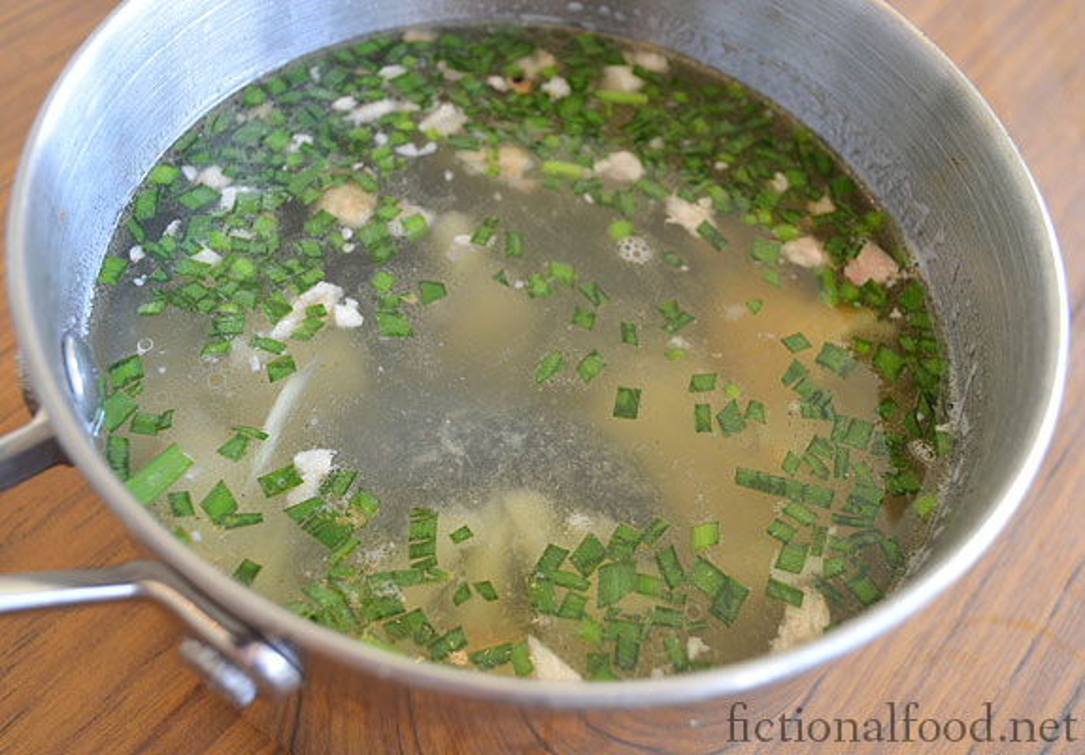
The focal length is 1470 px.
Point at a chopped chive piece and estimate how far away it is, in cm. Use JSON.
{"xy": [159, 474], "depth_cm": 28.8}
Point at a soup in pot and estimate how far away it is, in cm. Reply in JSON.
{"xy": [521, 353], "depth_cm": 31.2}
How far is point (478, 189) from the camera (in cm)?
33.7
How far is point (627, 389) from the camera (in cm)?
30.9
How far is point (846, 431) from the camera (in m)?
0.310
